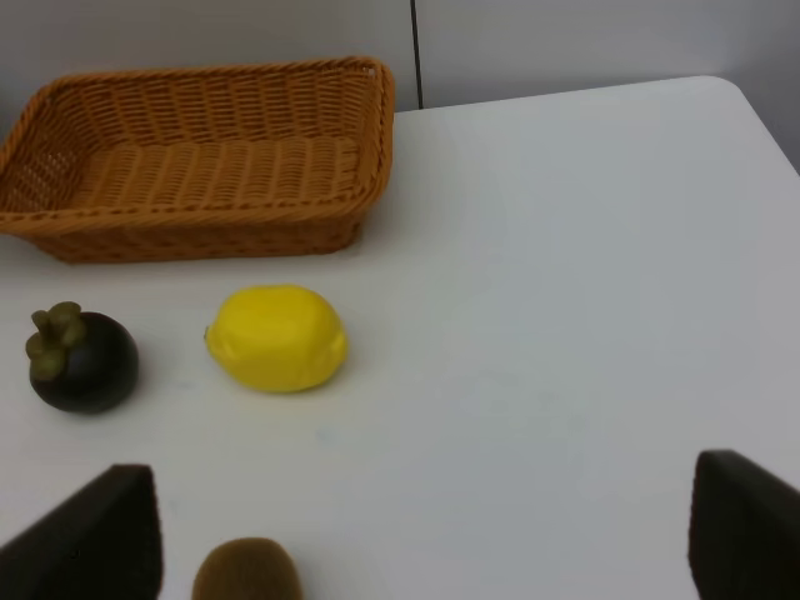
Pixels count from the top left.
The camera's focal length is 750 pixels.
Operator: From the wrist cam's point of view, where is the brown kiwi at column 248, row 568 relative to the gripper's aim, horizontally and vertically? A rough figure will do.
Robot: I'd say 7 centimetres to the left and 17 centimetres down.
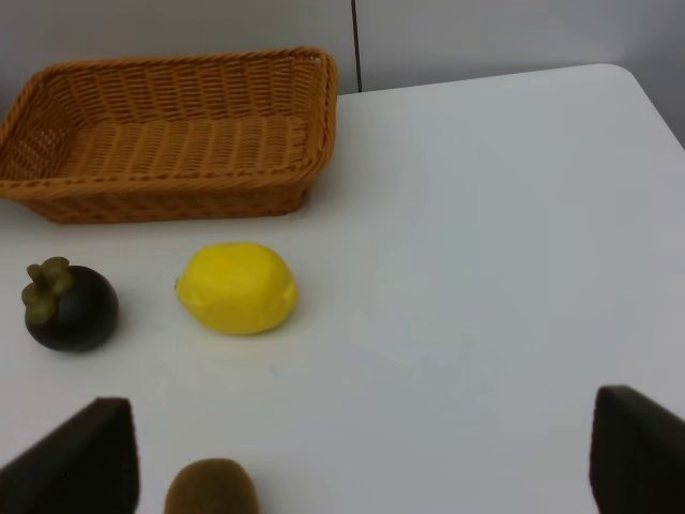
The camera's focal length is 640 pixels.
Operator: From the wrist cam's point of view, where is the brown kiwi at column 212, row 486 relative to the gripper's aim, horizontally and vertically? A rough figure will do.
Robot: I'd say 7 centimetres to the left and 17 centimetres down.
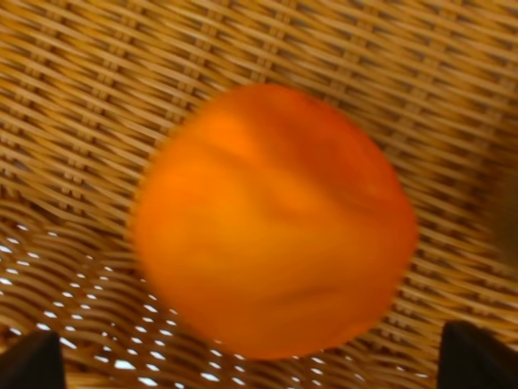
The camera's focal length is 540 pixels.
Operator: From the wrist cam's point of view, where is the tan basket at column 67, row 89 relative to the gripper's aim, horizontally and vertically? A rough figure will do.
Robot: I'd say 6 centimetres to the left and 4 centimetres up.
